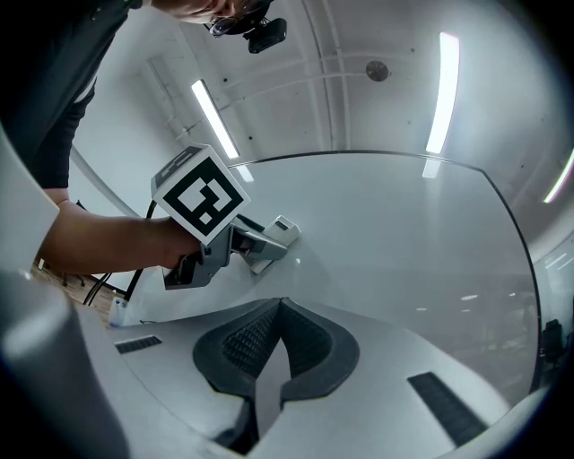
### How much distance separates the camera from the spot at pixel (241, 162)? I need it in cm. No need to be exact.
about 253 cm

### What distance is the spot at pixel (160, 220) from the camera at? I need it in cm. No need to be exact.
about 12 cm

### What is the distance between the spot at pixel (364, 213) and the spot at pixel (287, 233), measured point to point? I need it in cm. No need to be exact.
about 16 cm

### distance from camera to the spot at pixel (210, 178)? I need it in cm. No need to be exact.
about 10 cm

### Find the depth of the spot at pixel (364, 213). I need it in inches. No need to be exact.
about 10 in

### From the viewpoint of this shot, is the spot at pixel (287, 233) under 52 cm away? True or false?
true

